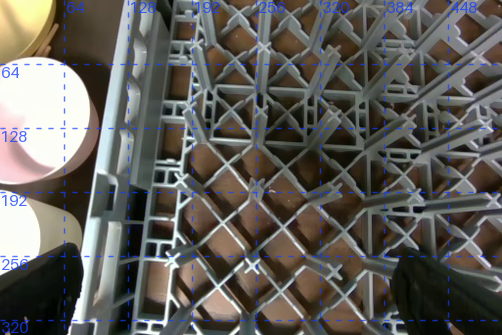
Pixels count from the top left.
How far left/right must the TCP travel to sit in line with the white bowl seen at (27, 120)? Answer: 211mm to the left
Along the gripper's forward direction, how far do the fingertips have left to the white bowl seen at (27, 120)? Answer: 233mm
